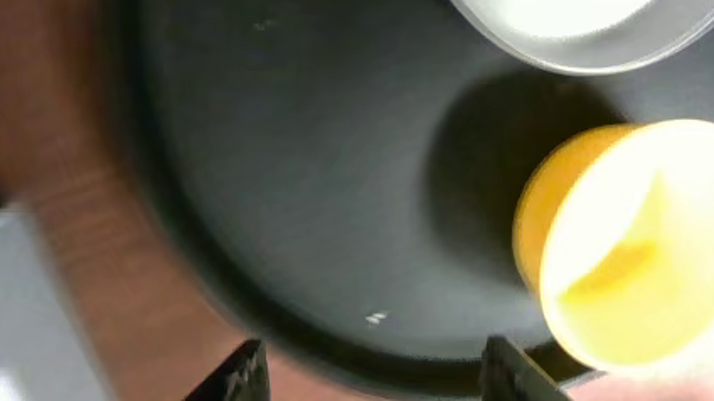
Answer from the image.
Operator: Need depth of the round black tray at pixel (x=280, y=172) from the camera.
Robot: 9.3 in
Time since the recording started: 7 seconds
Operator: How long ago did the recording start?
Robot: The recording started 7 seconds ago.
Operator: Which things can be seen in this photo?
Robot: Round black tray, yellow cup-like object, silver-rimmed round object, brown surface, dark gripper tips
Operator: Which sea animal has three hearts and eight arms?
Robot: The octopus has three hearts and eight arms.
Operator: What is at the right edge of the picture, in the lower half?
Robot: It is a yellow, cup-like object with an open rim.
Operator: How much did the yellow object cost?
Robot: Can't tell from the photo
